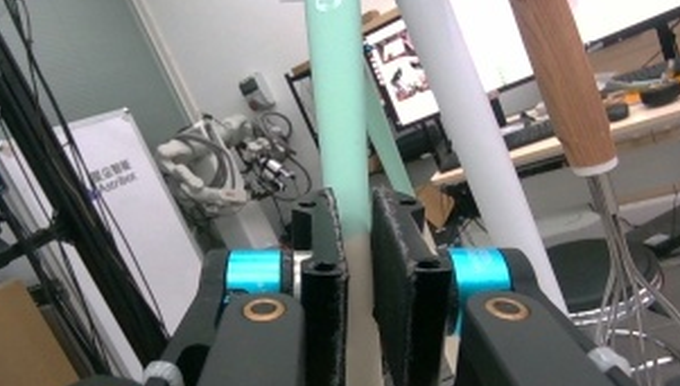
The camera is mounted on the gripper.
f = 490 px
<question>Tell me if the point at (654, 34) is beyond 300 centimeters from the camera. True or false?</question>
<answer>false</answer>
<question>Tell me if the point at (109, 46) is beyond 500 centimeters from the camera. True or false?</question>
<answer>false</answer>
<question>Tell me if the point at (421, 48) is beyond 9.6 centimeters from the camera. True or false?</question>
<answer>true</answer>
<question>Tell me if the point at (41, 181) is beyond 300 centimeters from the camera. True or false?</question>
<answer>false</answer>
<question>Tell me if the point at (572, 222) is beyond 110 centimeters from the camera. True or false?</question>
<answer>true</answer>
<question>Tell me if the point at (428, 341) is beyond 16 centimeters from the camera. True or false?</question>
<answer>false</answer>
